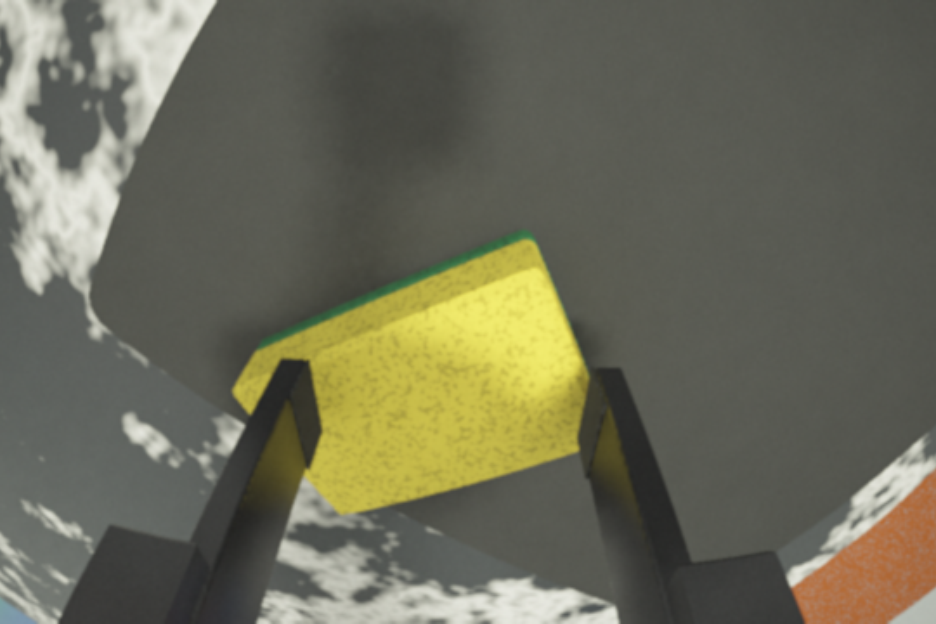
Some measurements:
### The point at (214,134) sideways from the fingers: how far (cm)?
left: 6.3 cm

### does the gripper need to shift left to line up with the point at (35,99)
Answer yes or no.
yes

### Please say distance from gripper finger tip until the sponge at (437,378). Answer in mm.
approximately 7 mm

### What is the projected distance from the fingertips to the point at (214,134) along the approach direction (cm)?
approximately 3.0 cm

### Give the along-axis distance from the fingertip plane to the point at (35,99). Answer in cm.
approximately 3.2 cm

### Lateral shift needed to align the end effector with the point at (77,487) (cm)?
left: 20.8 cm

